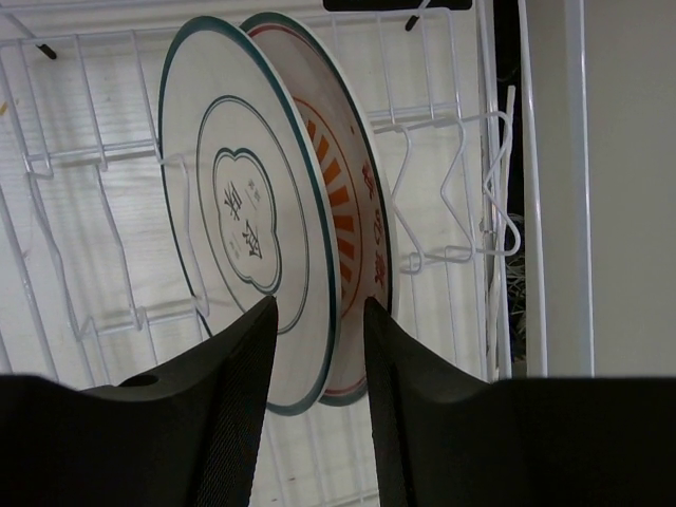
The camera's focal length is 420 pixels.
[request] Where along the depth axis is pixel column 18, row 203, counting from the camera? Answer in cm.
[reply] I'd estimate 25.7 cm.
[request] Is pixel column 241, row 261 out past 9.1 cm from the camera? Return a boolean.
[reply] True
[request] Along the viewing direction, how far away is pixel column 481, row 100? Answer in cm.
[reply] I'd say 30.8 cm.
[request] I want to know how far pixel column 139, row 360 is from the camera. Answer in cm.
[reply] 28.9 cm or so.
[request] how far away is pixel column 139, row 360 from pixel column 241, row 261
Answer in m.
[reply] My estimate is 0.134 m.
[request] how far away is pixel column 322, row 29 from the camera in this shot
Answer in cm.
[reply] Approximately 27.6 cm.
